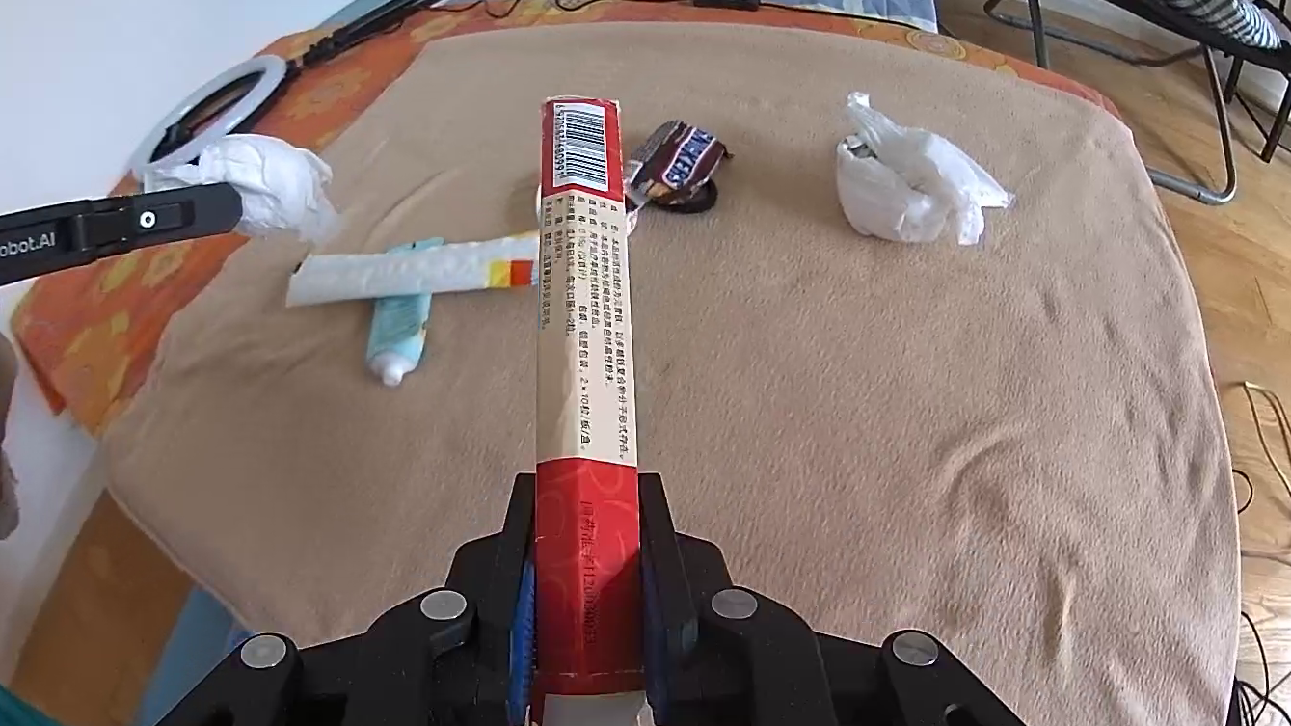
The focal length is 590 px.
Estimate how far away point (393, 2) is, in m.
0.659
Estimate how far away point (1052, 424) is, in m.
0.210
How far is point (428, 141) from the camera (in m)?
0.430
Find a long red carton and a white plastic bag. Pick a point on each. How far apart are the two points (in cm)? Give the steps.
Long red carton: pixel (586, 439), depth ≈ 10.2 cm
White plastic bag: pixel (901, 182), depth ≈ 26.5 cm
Difference in the image plane ≈ 18.7 cm
Depth difference = 26.5 − 10.2 = 16.3 cm
Distance = √(difference in the image plane² + depth difference²) = √(18.7² + 16.3²) = 24.8 cm
